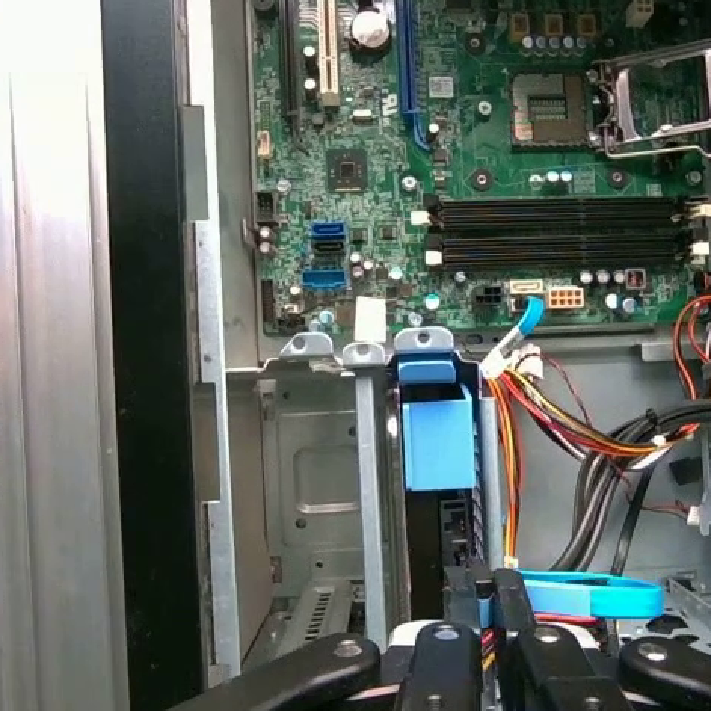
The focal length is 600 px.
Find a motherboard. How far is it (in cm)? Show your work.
Pixel: (440, 172)
Edges: (255, 167), (702, 167)
Size in the image = 702 - 255 = 447 px
Physical size ≈ 24.6 cm
Depth = focal length * physical size / size in the image = 600 * 24.6 / 447 = 33.0 cm
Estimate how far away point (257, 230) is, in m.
0.312
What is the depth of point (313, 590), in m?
0.312
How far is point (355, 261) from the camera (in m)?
0.311
